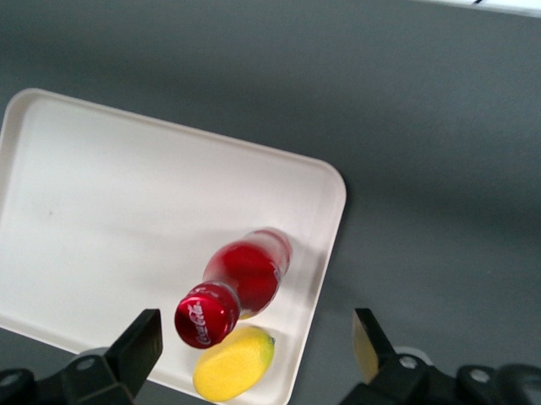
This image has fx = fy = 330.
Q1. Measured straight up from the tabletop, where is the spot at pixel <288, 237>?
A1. Approximately 0.000m.

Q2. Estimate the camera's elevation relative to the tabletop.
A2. Approximately 0.328m.

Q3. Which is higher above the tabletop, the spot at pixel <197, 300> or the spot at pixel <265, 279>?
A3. The spot at pixel <197, 300>.

